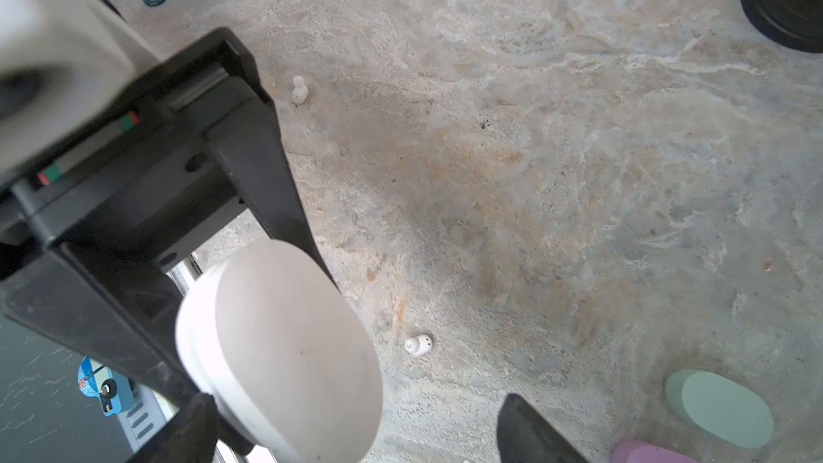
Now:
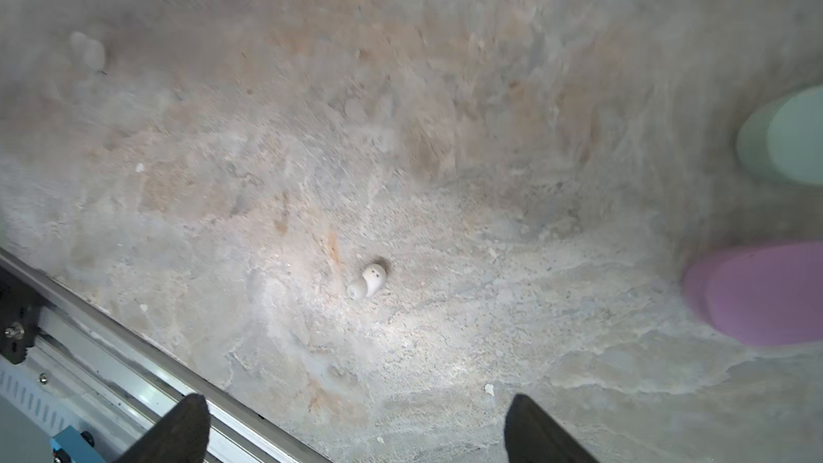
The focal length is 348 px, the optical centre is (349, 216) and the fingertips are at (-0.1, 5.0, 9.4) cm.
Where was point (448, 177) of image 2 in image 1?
[497, 307]
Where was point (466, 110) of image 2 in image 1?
[525, 275]
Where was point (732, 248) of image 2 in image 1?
[646, 442]
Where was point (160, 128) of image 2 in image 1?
[318, 163]
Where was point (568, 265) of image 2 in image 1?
[550, 404]
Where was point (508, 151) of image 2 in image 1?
[540, 314]
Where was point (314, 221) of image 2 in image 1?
[396, 285]
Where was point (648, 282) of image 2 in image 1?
[593, 441]
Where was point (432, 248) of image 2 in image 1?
[468, 347]
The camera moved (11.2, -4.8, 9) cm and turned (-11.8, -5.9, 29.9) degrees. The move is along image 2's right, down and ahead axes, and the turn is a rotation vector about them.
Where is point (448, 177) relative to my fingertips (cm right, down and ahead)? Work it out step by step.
Match in image 1: (497, 307)
Lens distortion: small
Without the rotation = (497, 307) rotated by (11.8, 5.9, -29.9) degrees = (547, 141)
Parallax in x = 547 - 448 = 99 px
Pixels from centre = 547 - 349 = 198 px
Depth = (focal length × move right - pixels from centre × move ahead) / parallax = (348 × 11.2 - 198 × 9) / 99 = (3897.6 - 1782) / 99 = 2115.6 / 99 = 21.4 cm
Right of the camera = (x - centre x) × depth / focal length = (448 - 349) × 21.4 / 348 = 6.1 cm
Down from the camera = (y - centre y) × depth / focal length = (177 - 216) × 21.4 / 348 = -2.4 cm
Offset = (right, down, depth) - fingertips = (6.1, -2.4, 21.4) - (-0.1, 5.0, 9.4) = (6.2, -7.4, 12.0) cm
If I closed now, would that point be between the fingertips? no
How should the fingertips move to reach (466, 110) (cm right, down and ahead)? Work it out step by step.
Match in image 1: (525, 275)
Lens distortion: small
Without the rotation = (525, 275) rotated by (11.8, 5.9, -29.9) degrees = (562, 95)
Parallax in x = 562 - 466 = 96 px
Pixels from centre = 562 - 349 = 213 px
Depth = (focal length × move right - pixels from centre × move ahead) / parallax = (348 × 11.2 - 213 × 9) / 96 = (3897.6 - 1917) / 96 = 1980.6 / 96 = 20.6 cm
Right of the camera ≈ 6.9 cm
Down from the camera ≈ -5.9 cm
Offset = (right, down, depth) - fingertips = (6.9, -5.9, 20.6) - (-0.1, 5.0, 9.4) = (7.0, -10.9, 11.2) cm
If I closed now, would that point be between the fingertips? no
